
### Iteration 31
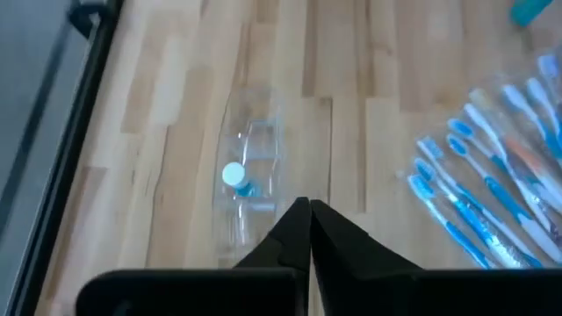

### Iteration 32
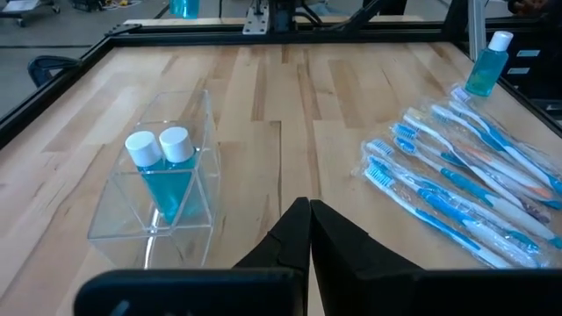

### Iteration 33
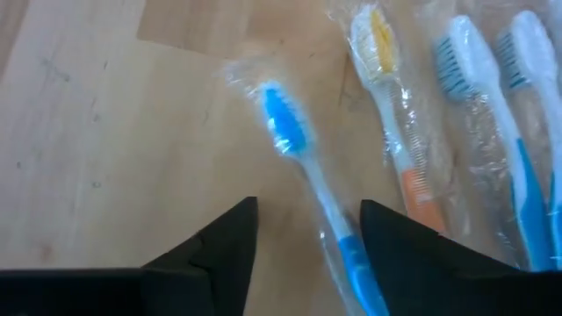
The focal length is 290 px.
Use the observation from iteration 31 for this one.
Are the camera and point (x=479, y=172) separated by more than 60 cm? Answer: no
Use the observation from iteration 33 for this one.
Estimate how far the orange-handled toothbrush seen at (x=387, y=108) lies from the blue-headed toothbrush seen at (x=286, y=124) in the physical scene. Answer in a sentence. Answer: The straight-line distance between the blue-headed toothbrush seen at (x=286, y=124) and the orange-handled toothbrush seen at (x=387, y=108) is 3.9 cm.
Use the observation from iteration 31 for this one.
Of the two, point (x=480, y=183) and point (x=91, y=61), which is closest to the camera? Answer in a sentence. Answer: Comparing point (x=480, y=183) and point (x=91, y=61), the smaller distance from the camera belongs to point (x=480, y=183).
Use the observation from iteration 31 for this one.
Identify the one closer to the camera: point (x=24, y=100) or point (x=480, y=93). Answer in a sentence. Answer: Of point (x=24, y=100) and point (x=480, y=93), nearest the camera position is point (x=480, y=93).
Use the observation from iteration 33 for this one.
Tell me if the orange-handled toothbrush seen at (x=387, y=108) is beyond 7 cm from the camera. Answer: yes
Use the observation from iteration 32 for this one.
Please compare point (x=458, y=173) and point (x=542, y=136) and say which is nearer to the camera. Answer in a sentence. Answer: Between point (x=458, y=173) and point (x=542, y=136), the one more in the foreground is point (x=458, y=173).
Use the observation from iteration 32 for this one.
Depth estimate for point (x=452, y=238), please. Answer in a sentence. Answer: The camera sees point (x=452, y=238) at a depth of 25.5 cm.
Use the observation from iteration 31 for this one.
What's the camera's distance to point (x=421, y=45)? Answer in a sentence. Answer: Looking through the camera, point (x=421, y=45) is about 39.8 cm away.
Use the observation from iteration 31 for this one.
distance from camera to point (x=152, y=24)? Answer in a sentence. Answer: The distance between the lens and point (x=152, y=24) is 46.7 cm.
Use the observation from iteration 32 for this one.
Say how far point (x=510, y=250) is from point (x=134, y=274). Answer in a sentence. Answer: Going straight from point (x=510, y=250) to point (x=134, y=274) covers 30.1 cm.
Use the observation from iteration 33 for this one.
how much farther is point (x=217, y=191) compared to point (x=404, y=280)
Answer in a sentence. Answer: The extra depth of point (x=217, y=191) over point (x=404, y=280) is 3.3 cm.
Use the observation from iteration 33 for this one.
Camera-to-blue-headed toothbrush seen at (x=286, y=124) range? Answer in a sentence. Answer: The depth of the blue-headed toothbrush seen at (x=286, y=124) is 10.6 cm.
